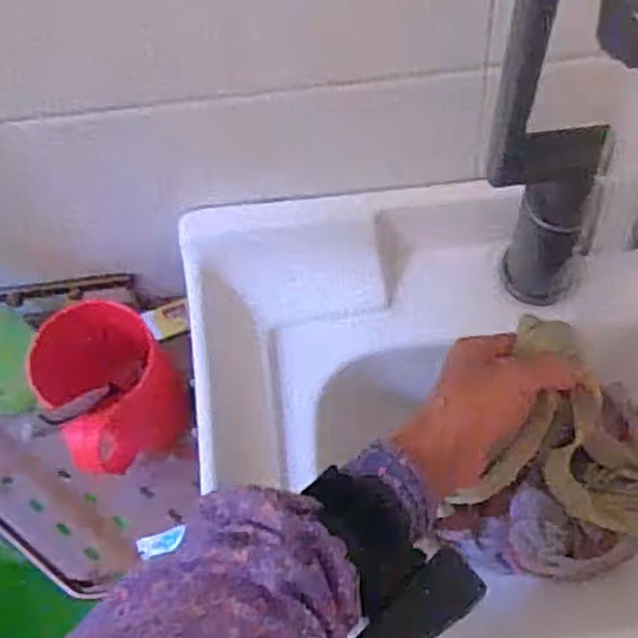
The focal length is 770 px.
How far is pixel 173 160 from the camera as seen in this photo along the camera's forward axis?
2.117 feet

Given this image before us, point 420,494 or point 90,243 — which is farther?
point 90,243

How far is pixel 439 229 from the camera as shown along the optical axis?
0.583 m

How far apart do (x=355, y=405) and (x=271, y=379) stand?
0.213 ft

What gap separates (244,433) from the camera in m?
0.522

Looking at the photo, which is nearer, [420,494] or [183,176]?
[420,494]

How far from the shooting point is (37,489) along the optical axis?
2.012ft

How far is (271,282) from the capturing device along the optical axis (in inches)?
22.61

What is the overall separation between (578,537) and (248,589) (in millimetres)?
332

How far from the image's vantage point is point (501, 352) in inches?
17.32

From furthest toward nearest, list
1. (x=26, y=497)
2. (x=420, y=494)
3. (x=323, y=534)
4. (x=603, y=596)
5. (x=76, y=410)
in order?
(x=26, y=497) → (x=603, y=596) → (x=76, y=410) → (x=420, y=494) → (x=323, y=534)

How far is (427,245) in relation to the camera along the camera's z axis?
0.584 meters

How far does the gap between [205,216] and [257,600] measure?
316mm

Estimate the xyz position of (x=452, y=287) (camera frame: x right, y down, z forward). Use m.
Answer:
(0.102, -0.024, 0.588)

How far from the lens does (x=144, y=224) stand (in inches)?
26.45

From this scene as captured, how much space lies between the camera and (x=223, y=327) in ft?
1.798

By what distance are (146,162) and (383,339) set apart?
0.230 metres

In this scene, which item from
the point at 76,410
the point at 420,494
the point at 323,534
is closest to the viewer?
the point at 323,534

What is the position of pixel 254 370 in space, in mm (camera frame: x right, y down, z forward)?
(-44, 37, 552)

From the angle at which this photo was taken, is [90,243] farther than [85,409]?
Yes

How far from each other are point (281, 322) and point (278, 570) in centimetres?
28.0

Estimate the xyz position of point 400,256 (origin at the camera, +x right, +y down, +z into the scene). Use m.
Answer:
(0.061, -0.046, 0.581)

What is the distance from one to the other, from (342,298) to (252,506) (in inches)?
10.34
